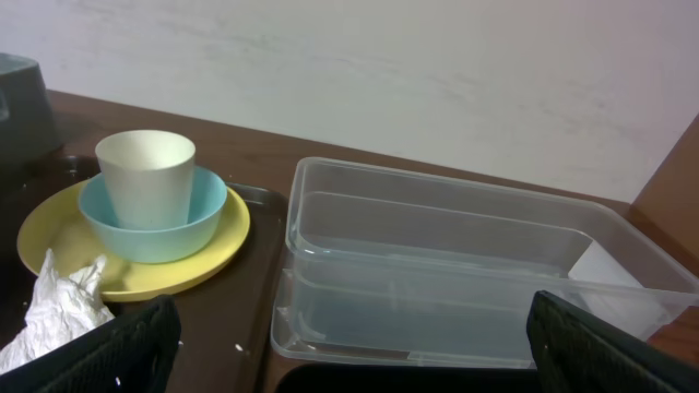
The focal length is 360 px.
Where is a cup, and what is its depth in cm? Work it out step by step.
Pixel: (144, 156)
Edges: (105, 180), (192, 180)
Apparent span = 192 − 105 = 87 px
Real span ≈ 6.9 cm
Distance = focal length × real span ÷ apparent span = 360 × 6.9 ÷ 87 = 28.6 cm
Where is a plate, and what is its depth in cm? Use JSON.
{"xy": [55, 229], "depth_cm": 30.5}
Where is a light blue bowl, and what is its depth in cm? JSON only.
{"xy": [166, 245], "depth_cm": 29.1}
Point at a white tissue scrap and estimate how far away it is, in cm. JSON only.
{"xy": [67, 312], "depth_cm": 21.9}
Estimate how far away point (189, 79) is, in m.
0.567
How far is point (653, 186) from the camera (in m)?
0.619
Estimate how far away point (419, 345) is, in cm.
27.3
